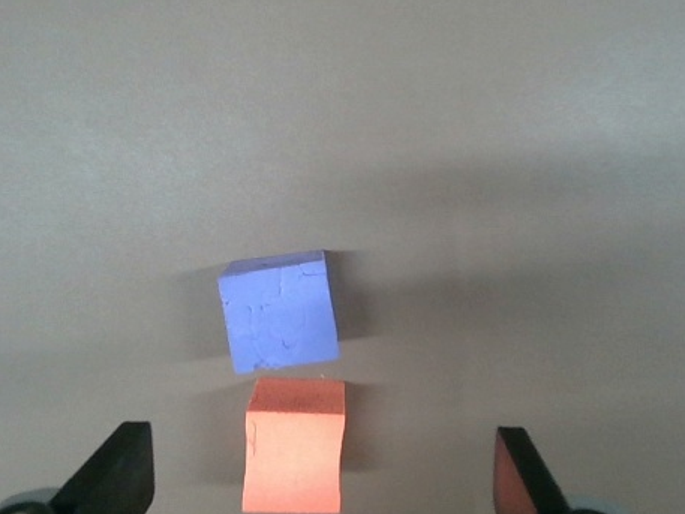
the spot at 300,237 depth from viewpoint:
39.0 centimeters.
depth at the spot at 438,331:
40.2 centimeters.
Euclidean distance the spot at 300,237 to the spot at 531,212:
15.8 centimeters.
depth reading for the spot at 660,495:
42.4 centimeters.
